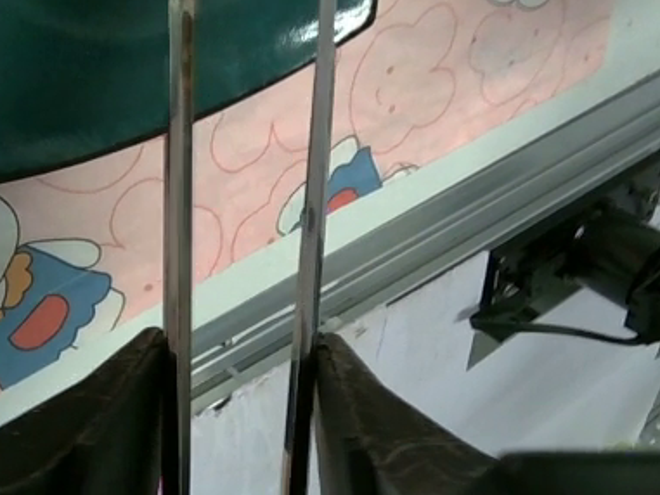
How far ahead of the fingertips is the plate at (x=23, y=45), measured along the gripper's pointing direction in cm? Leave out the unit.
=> 9.8
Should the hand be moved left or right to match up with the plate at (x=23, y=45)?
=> left
